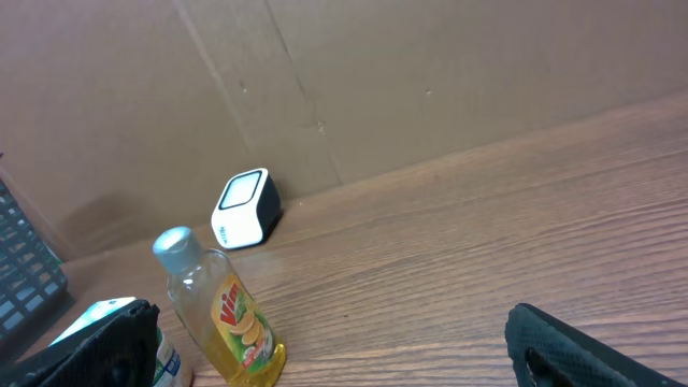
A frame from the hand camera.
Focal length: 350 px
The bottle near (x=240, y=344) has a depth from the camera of 291 millimetres.
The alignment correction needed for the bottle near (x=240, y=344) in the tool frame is 85 millimetres to the left and 166 millimetres down.
